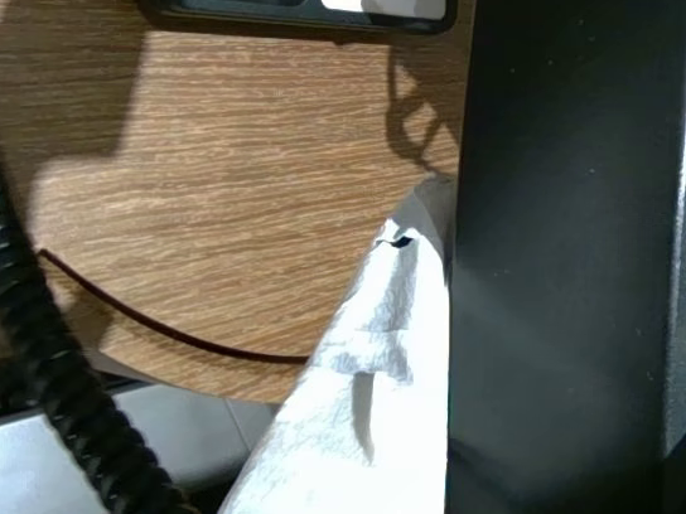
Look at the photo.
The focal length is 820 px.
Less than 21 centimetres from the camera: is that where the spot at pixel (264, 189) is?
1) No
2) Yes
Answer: 1
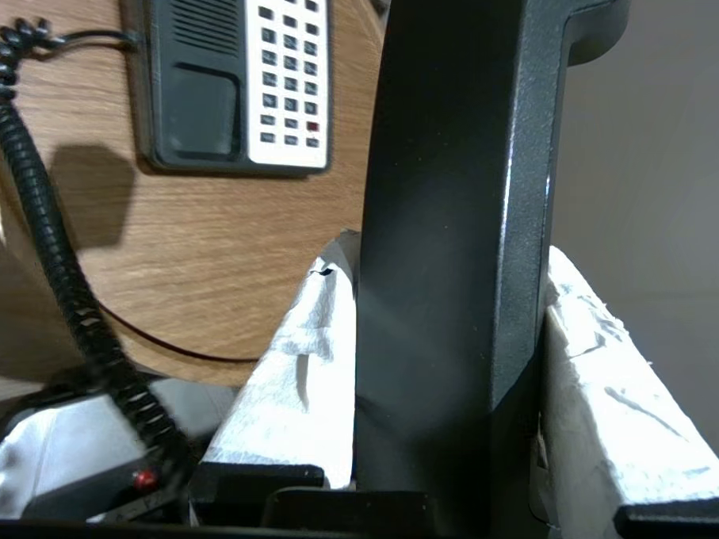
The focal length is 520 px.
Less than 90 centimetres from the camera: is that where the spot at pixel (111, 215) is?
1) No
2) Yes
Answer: 2
